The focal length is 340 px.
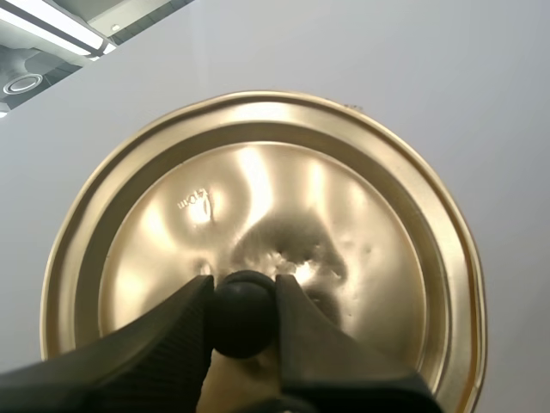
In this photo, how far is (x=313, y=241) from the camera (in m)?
0.149

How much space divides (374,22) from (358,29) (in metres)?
0.017

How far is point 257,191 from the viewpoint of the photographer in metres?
0.152

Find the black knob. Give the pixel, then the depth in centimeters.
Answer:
(244, 314), 11.6 centimeters

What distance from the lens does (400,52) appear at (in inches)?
13.02

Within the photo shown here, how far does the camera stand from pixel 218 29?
1.102ft

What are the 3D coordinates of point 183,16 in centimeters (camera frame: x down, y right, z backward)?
(-18.8, -9.8, -33.8)

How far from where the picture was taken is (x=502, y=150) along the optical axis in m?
0.313

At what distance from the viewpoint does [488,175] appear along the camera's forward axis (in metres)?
0.310

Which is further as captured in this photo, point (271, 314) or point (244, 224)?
point (244, 224)

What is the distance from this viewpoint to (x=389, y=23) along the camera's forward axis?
333 mm

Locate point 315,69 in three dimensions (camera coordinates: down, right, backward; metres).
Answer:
(-0.129, 0.036, -0.326)

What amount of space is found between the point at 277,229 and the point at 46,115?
0.318m

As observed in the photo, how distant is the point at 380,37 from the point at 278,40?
0.101m

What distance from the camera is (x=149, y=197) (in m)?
0.158

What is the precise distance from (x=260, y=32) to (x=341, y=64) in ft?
0.286

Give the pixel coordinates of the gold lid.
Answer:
(344,215)
